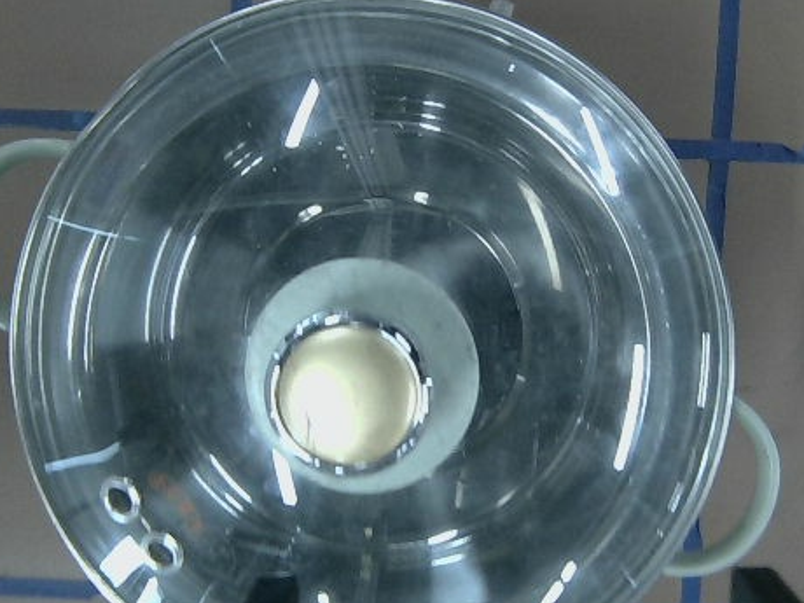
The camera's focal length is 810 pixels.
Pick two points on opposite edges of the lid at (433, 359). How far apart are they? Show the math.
Real span: about 24.2 cm
Edge pixels: (14, 304), (728, 399)
Span in the image = sqrt((728 - 14)^2 + (399 - 304)^2) = 720 px
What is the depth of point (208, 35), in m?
0.261
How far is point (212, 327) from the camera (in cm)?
33.9
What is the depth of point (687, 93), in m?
0.400
